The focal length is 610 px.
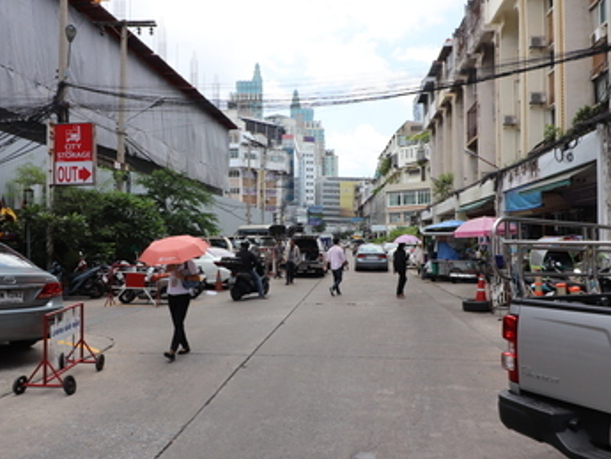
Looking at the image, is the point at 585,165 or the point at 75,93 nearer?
the point at 585,165

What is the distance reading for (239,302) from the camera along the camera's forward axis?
16170 mm

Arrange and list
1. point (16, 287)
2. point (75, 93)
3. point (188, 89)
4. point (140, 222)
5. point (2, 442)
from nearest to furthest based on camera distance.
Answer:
point (2, 442) < point (16, 287) < point (140, 222) < point (75, 93) < point (188, 89)

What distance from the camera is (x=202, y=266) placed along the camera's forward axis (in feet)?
65.1

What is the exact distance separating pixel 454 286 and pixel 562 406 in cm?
2012

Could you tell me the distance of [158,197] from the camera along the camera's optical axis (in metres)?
26.0

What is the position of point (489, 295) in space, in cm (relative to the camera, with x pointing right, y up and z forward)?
(445, -159, 1495)

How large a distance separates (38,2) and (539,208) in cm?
2318

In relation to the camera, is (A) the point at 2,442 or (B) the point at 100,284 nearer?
(A) the point at 2,442

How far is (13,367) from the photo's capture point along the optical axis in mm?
7251

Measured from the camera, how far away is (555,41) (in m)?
21.8

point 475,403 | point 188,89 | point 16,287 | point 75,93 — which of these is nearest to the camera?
point 475,403

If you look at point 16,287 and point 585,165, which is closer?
point 16,287

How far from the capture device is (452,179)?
42.7m

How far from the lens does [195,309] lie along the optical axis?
14.6 m

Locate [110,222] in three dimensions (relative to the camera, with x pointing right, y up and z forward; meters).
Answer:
(-6.26, 0.23, 19.23)

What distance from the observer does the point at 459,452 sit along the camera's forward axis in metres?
4.62

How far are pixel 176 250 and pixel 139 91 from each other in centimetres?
3433

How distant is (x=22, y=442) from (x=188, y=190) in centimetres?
2191

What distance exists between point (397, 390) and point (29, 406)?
369 centimetres

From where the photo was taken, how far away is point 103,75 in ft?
112

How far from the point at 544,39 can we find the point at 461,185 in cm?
1605

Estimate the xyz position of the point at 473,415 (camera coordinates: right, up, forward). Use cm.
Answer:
(153, -170, 562)
